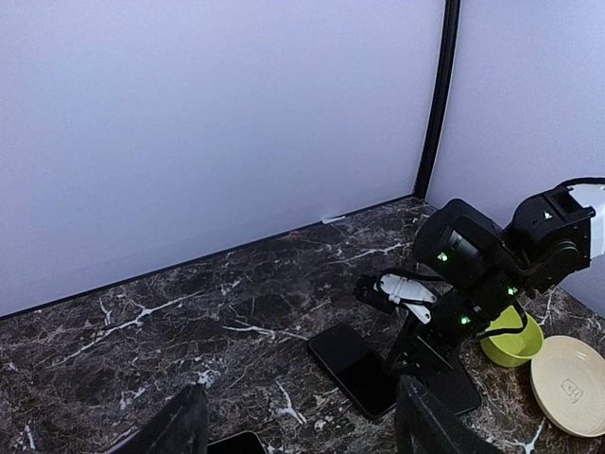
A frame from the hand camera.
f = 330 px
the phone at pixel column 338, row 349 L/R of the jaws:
Right.
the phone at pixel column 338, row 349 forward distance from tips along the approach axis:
26 centimetres.
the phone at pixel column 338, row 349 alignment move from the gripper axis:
Right: 6 centimetres, then down: 24 centimetres.
